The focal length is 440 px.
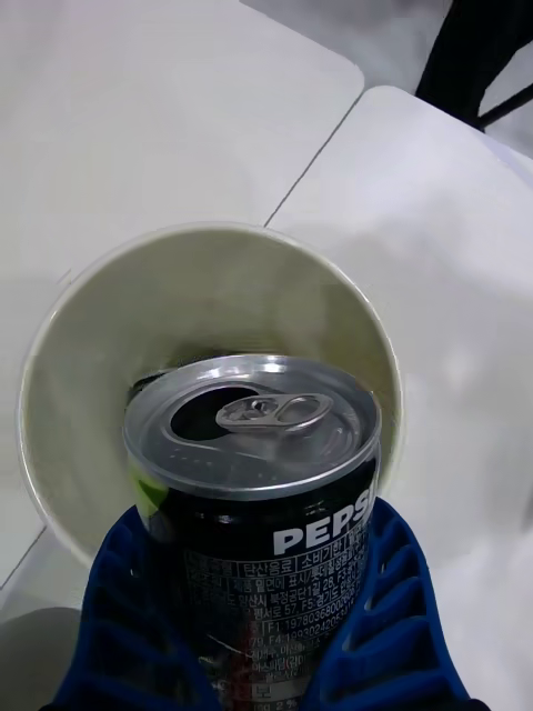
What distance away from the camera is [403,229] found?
52.7cm

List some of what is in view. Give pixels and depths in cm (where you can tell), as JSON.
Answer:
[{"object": "large yellow-green paper-cup-shaped bin", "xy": [67, 367], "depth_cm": 26.5}, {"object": "small silver-topped metal can", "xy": [255, 467]}]

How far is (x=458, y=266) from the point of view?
51.8 centimetres

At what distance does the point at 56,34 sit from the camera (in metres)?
0.583

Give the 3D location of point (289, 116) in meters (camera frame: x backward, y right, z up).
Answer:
(-0.565, 0.032, 0.315)

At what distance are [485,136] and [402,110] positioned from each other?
115 millimetres

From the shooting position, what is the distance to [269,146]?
0.551 metres

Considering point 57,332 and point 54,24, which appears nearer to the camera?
point 57,332

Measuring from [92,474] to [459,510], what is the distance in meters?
0.361

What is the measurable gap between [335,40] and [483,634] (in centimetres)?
193.2

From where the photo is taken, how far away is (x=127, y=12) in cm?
59.9

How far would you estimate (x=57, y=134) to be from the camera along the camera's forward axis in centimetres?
54.1

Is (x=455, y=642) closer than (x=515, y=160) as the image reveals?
Yes

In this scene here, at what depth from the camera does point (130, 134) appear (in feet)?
1.793

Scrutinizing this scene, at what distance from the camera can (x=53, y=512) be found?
0.213 m

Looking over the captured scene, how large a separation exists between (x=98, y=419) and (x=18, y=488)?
0.610 feet

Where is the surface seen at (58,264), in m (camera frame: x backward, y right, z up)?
(-0.494, -0.235, 0.106)

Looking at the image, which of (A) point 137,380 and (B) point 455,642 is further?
(B) point 455,642
